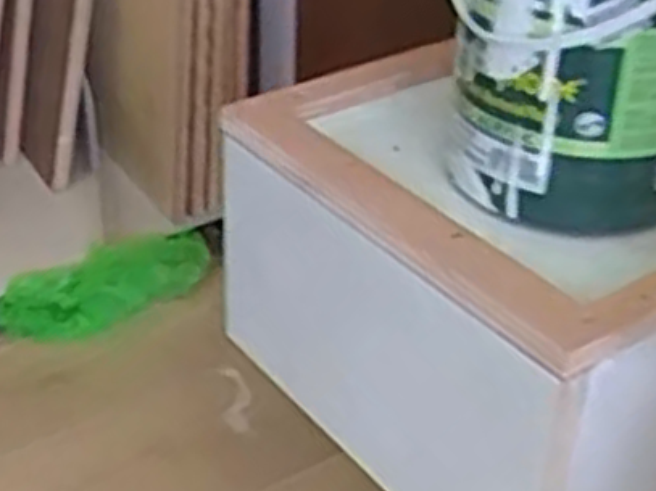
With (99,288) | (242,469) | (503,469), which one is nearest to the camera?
(503,469)

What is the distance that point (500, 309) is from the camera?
0.664 m

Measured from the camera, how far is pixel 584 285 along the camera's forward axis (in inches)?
27.97

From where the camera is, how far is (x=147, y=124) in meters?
1.471

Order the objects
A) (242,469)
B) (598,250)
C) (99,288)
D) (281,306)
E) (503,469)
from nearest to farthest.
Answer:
(503,469) < (598,250) < (281,306) < (242,469) < (99,288)

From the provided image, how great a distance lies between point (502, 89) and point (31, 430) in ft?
2.732

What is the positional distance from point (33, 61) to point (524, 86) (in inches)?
40.24

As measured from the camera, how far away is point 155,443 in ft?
4.309

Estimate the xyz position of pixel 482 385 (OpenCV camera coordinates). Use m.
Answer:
(0.088, 0.080, 0.654)

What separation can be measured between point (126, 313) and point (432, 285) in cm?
87.2

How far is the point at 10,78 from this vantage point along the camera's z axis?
61.73 inches

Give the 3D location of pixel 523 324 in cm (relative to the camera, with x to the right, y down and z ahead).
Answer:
(11.1, 4.5, 64.9)

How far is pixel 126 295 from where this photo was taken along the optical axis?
147.4cm

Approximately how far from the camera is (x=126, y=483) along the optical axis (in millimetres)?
1253

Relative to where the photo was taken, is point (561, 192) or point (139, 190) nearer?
point (561, 192)

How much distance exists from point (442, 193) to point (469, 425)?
0.203 meters

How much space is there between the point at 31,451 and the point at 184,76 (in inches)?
20.06

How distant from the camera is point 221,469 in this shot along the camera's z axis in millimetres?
1261

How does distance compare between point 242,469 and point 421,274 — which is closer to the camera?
point 421,274

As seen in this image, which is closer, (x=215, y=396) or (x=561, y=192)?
(x=561, y=192)

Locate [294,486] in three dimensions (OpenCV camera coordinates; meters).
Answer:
(-0.037, 0.259, 1.203)

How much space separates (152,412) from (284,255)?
630mm

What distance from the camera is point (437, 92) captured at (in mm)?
799
